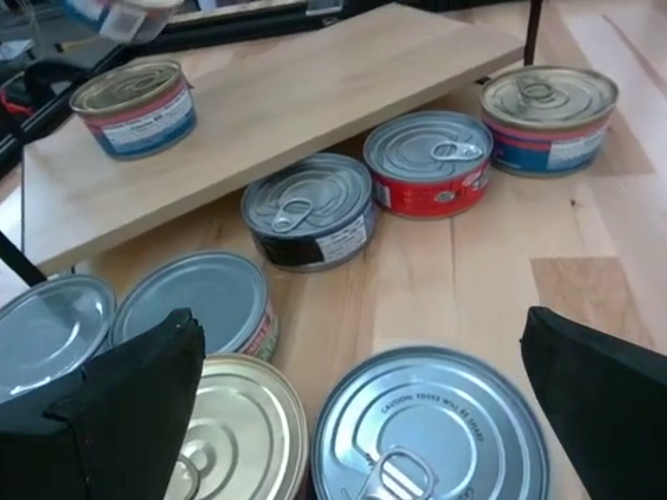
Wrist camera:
| alignment offset from the gripper axis to the silver-lidded tin at pixel 430,425 | 3.2 cm right, then 6.6 cm down |
| forward fingertip travel left to the silver-lidded tin at pixel 430,425 | 4.3 cm |
